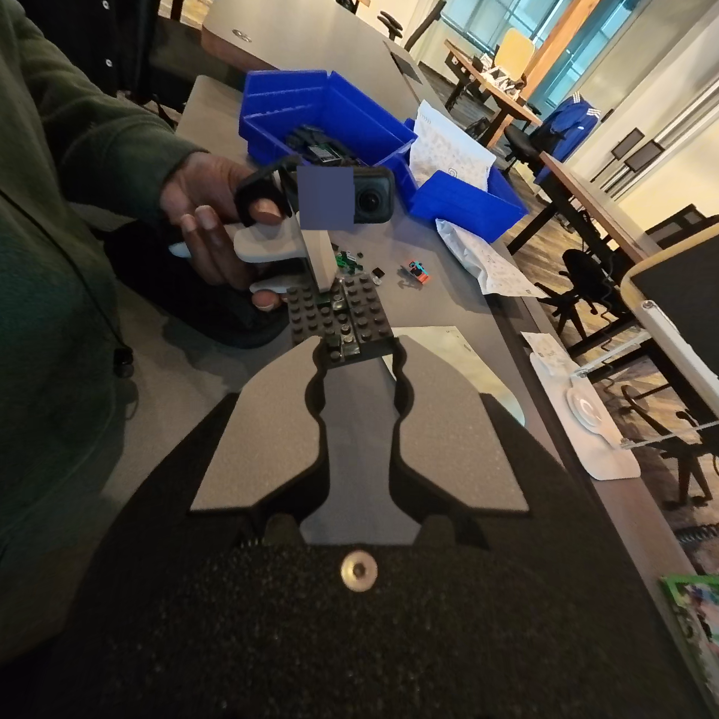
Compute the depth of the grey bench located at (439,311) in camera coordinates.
Approx. 50.2 cm.
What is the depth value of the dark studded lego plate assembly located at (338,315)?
Approx. 16.5 cm.
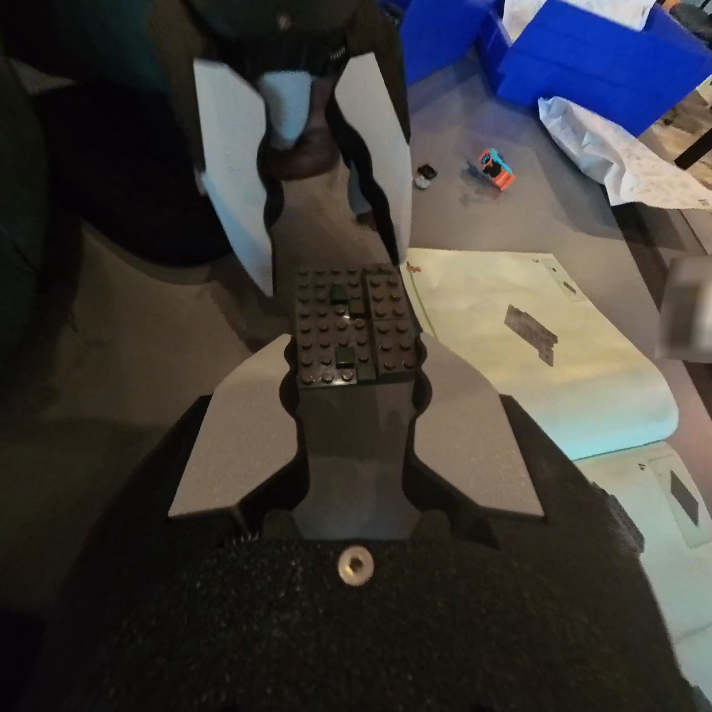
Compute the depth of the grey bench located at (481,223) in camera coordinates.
Approx. 30.0 cm.
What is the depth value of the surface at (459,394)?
Approx. 9.2 cm.
